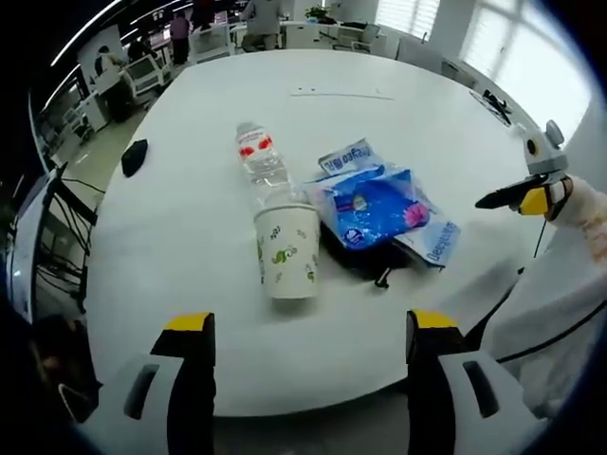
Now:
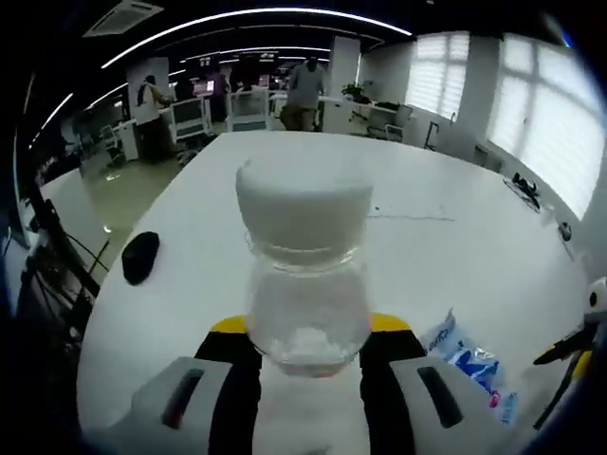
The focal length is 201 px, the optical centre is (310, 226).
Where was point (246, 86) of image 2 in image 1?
[203, 26]
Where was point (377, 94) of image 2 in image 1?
[346, 16]
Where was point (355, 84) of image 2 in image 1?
[320, 8]
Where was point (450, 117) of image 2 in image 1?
[421, 36]
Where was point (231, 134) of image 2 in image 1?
[197, 65]
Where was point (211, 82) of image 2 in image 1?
[166, 31]
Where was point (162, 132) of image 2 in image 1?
[125, 91]
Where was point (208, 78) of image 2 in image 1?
[163, 28]
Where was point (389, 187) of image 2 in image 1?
[329, 78]
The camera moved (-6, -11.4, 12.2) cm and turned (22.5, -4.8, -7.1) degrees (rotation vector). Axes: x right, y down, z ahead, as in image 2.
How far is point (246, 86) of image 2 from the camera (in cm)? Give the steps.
Same point in image 1: (203, 26)
Lens distortion: too large to triangulate
Depth by eye ≈ 174.8 cm
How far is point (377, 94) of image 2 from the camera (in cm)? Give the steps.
Same point in image 1: (346, 16)
Lens distortion: too large to triangulate
Depth by eye ≈ 436.2 cm
